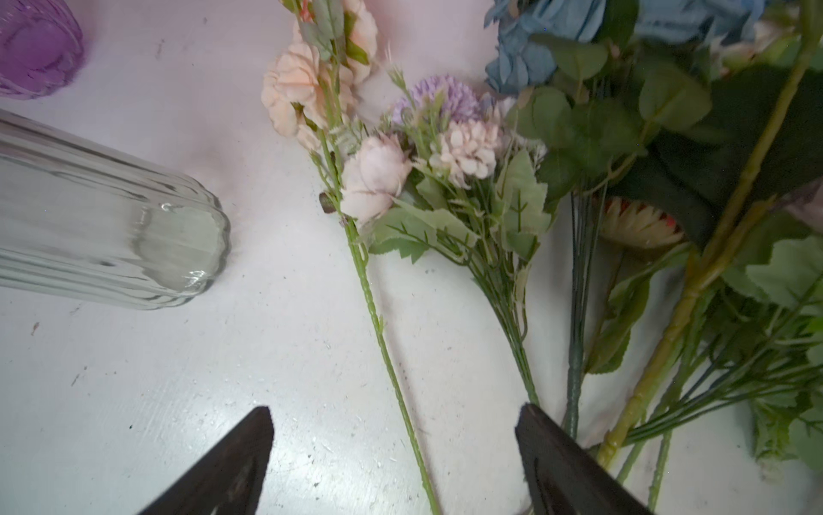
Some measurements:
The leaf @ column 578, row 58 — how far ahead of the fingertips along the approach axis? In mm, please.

167

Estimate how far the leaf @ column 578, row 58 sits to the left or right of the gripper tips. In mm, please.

right 120

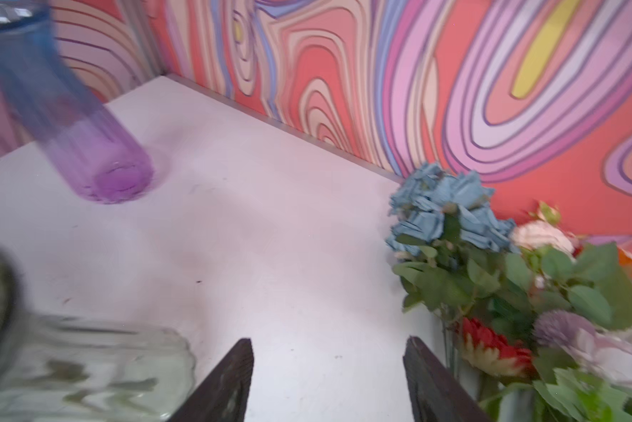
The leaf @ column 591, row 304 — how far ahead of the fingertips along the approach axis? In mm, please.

138

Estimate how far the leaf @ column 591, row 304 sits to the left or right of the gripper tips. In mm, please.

right 291

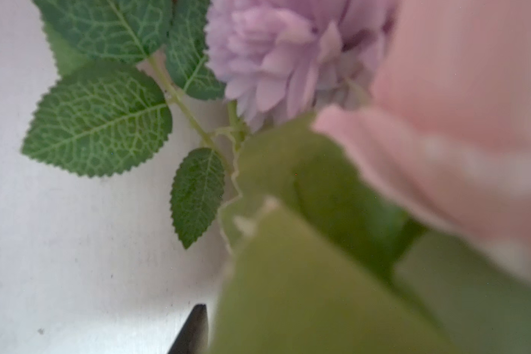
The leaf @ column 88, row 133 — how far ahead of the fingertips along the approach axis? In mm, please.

25

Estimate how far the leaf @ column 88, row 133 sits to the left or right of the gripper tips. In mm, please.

left 57

